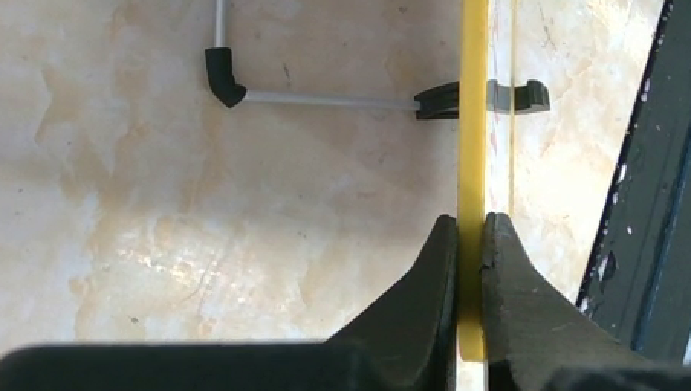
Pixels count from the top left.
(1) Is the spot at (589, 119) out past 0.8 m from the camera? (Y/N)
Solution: N.
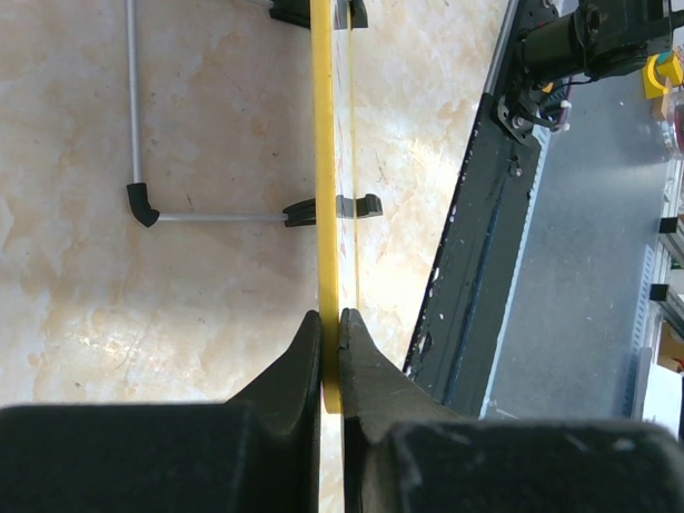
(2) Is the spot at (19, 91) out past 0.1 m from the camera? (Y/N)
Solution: Y.
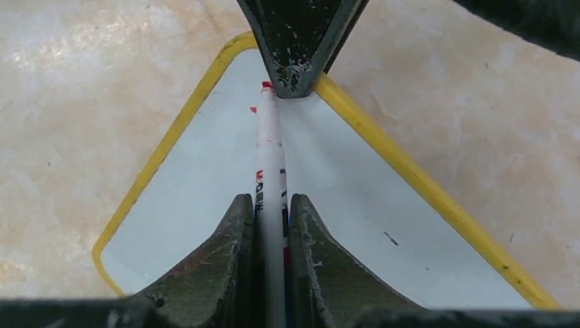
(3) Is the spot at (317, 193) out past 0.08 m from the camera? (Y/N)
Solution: Y.
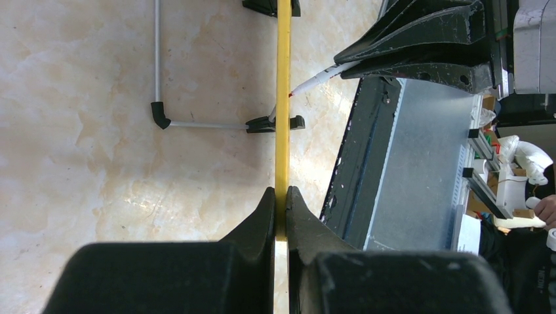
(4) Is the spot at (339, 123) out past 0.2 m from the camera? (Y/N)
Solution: Y.
